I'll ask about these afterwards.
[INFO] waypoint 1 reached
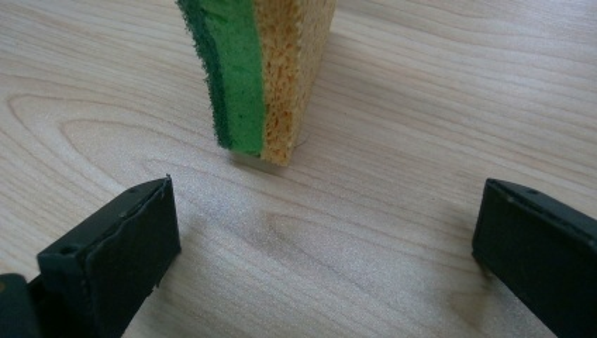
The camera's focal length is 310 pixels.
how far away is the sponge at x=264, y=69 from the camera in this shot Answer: 2.8 inches
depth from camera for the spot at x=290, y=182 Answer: 4.2 inches
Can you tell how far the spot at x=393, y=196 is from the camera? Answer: 4.0 inches
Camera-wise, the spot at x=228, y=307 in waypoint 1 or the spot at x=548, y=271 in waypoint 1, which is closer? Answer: The spot at x=548, y=271 in waypoint 1
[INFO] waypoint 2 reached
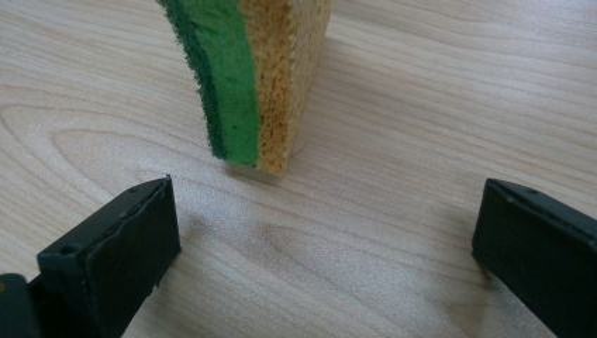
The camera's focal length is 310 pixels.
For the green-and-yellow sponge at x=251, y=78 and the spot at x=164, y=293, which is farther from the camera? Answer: The spot at x=164, y=293
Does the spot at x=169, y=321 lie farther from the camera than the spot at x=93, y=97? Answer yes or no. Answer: No
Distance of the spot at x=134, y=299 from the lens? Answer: 2.6 inches
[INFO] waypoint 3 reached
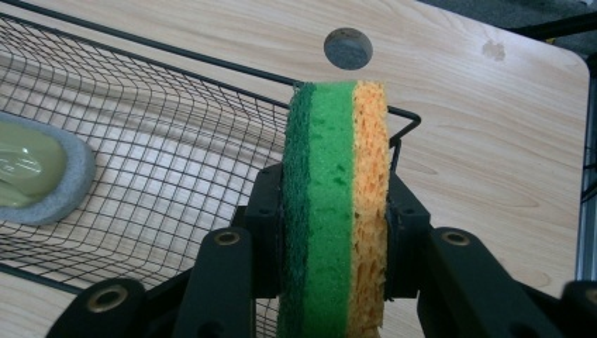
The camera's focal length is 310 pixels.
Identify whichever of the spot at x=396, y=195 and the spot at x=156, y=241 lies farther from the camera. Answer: The spot at x=156, y=241
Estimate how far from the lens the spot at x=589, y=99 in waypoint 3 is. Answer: 12.4 inches
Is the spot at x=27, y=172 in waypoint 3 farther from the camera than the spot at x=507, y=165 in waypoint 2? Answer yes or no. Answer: Yes
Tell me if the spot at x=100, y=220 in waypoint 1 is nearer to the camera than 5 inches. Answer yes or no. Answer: Yes
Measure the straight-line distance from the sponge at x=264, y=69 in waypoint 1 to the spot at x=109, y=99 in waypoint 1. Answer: 3.4 inches
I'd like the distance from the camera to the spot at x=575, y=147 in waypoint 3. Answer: 11.6 inches
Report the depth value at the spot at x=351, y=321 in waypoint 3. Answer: 2.9 inches
